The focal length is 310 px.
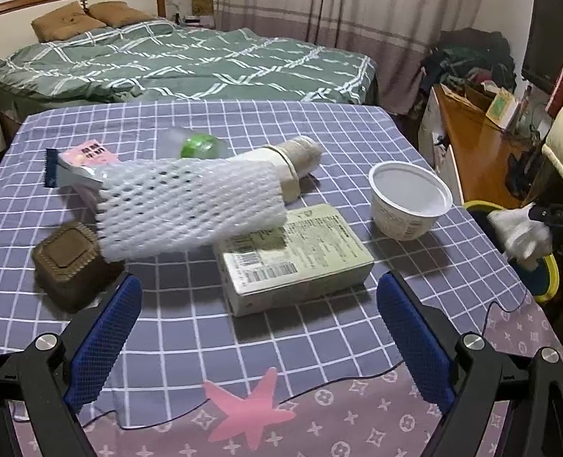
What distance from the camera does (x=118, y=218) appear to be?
208 millimetres

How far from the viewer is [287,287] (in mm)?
222

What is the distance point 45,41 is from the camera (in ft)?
4.374

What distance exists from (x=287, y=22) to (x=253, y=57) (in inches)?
62.36

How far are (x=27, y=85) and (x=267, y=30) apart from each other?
7.921 feet

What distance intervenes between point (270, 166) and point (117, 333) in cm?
19.3

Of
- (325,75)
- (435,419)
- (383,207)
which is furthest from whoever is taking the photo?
(325,75)

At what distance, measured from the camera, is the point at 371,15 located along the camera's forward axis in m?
2.307

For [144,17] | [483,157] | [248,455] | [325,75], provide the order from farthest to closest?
[144,17]
[325,75]
[483,157]
[248,455]

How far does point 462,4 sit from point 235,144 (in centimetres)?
299.0

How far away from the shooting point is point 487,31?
6.320 feet

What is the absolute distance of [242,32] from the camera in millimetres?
1978

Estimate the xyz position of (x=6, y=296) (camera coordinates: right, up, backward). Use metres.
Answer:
(-0.228, -0.067, -0.185)

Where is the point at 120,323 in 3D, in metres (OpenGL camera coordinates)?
(-0.052, -0.033, -0.091)

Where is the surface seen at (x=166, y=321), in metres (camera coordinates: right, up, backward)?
(-0.082, -0.070, -0.213)

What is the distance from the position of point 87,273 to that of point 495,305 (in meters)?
0.373

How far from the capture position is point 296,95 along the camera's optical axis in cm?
103.5

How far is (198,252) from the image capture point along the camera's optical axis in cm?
26.7

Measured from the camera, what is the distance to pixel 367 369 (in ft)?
0.683

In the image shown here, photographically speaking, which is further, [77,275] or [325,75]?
[325,75]

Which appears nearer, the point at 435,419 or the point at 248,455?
the point at 248,455

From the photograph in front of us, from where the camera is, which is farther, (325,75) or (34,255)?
(325,75)

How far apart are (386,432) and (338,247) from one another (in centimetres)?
15.1
